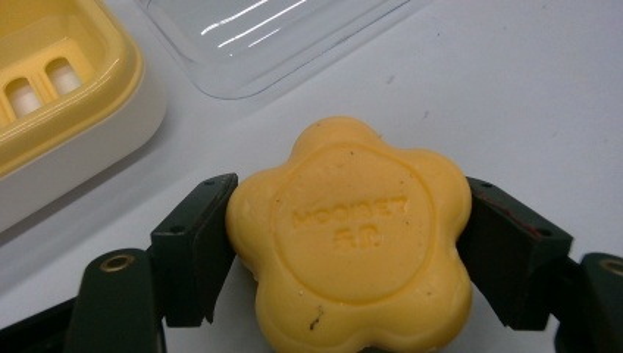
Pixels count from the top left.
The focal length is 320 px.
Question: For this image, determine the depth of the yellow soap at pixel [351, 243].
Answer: 6.3 centimetres or so.

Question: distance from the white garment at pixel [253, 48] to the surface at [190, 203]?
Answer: I don't see a white garment.

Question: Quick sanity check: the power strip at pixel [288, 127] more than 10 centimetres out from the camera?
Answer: The camera can't see the power strip from here.

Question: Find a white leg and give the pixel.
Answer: No white leg in view, so I can't say.

